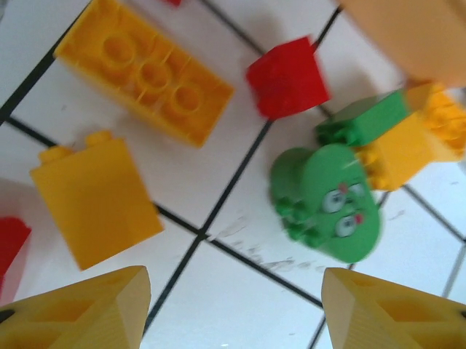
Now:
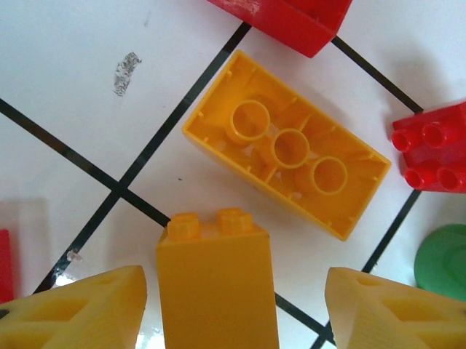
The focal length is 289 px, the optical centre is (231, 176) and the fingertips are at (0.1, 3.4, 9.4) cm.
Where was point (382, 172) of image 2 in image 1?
[230, 96]
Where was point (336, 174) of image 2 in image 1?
[193, 98]
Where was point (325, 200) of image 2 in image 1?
[184, 117]
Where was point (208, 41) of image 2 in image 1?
out of view
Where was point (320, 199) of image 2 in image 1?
[180, 116]
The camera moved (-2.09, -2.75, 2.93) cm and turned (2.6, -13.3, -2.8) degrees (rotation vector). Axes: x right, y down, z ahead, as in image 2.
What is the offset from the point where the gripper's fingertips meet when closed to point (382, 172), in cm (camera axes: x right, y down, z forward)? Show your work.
Match in image 1: (230, 96)
Lens distortion: small
Without the rotation = (230, 96) rotated by (-2.6, 13.3, 2.8) degrees = (302, 110)
Shift in x = 302 − 382 = -80 px
Pixels from centre = 302 − 231 = 71 px
Depth = (focal length × move right − pixels from centre × move ahead) ÷ shift = (289 × (-2.09) − 71 × 2.93) ÷ (-80) = (-604.01 − 208.03) ÷ (-80) = -812.04 ÷ (-80) = 10.2 cm
Right of the camera = (x − centre x) × depth ÷ focal length = (382 − 231) × 10.2 ÷ 289 = 5.3 cm
Down from the camera = (y − centre y) × depth ÷ focal length = (172 − 176) × 10.2 ÷ 289 = -0.1 cm
Offset = (right, down, depth) − fingertips = (5.3, -0.1, 10.2) − (0.1, 3.4, 9.4) = (5.2, -3.5, 0.8) cm
Would closing now pinch that exact spot? no
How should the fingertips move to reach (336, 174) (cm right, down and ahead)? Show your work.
Match in image 1: (193, 98)
Lens distortion: small
Without the rotation = (193, 98) rotated by (-2.6, 13.3, 2.8) degrees = (264, 112)
Shift in x = 264 − 336 = -72 px
Pixels from centre = 264 − 231 = 33 px
Depth = (focal length × move right − pixels from centre × move ahead) ÷ shift = (289 × (-2.09) − 33 × 2.93) ÷ (-72) = (-604.01 − 96.69) ÷ (-72) = -700.7 ÷ (-72) = 9.7 cm
Right of the camera = (x − centre x) × depth ÷ focal length = (336 − 231) × 9.7 ÷ 289 = 3.5 cm
Down from the camera = (y − centre y) × depth ÷ focal length = (174 − 176) × 9.7 ÷ 289 = -0.1 cm
Offset = (right, down, depth) − fingertips = (3.5, -0.1, 9.7) − (0.1, 3.4, 9.4) = (3.4, -3.5, 0.3) cm
Would closing now pinch that exact spot? no
